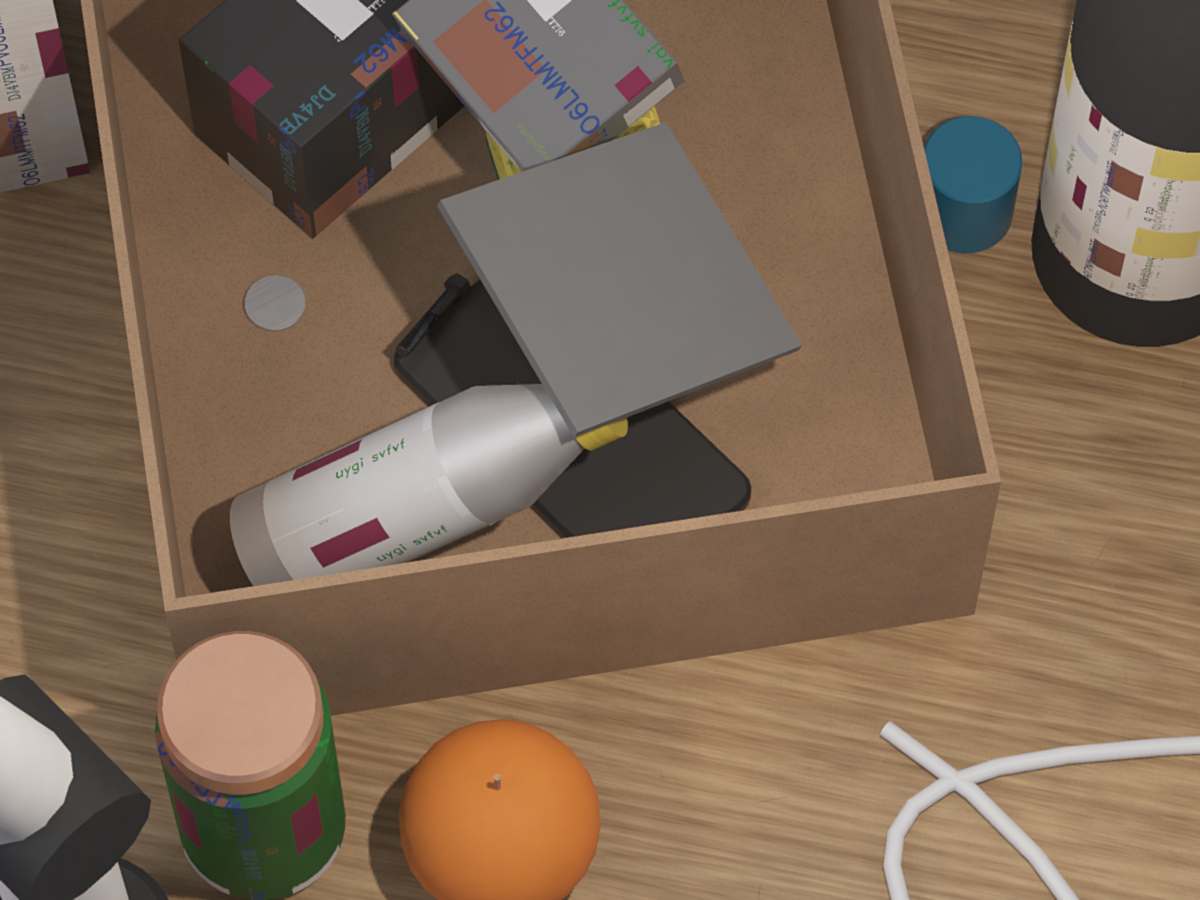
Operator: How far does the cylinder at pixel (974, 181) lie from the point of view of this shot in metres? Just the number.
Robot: 1.67
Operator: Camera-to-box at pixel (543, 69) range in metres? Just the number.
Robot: 1.62
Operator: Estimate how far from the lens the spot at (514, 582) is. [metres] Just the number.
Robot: 1.54
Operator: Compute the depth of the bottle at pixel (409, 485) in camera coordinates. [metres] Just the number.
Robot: 1.57
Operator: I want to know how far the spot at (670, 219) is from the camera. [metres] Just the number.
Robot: 1.60
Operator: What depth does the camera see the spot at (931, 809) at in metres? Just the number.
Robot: 1.60
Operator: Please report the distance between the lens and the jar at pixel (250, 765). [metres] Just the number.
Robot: 1.48
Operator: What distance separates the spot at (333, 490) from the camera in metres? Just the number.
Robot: 1.58
